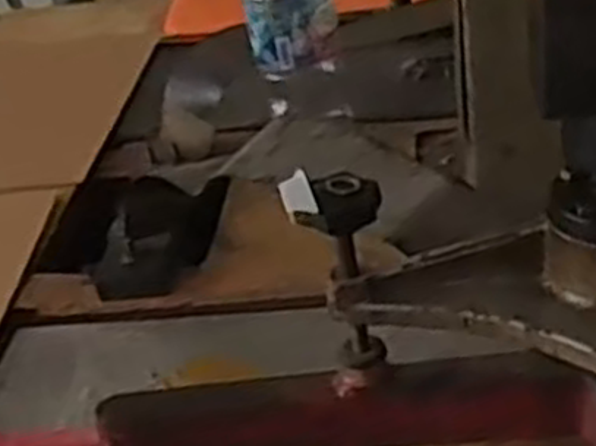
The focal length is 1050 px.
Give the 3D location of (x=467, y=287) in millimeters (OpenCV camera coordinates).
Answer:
(75, 28, 455)

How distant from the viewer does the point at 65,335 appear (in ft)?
2.409

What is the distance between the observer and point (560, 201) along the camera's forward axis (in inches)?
17.27

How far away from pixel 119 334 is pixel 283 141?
0.664ft

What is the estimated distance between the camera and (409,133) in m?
0.940

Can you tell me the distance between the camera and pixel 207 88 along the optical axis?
2.916ft

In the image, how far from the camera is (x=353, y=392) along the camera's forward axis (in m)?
0.487

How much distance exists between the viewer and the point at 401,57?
103.8cm

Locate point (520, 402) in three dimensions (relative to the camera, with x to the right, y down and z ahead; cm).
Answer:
(10.7, 8.7, 49.3)

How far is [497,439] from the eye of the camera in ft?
1.644

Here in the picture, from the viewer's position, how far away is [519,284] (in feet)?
1.486

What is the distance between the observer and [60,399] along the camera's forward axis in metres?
0.679

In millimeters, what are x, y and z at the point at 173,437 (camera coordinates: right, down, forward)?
(-59, 105, 516)
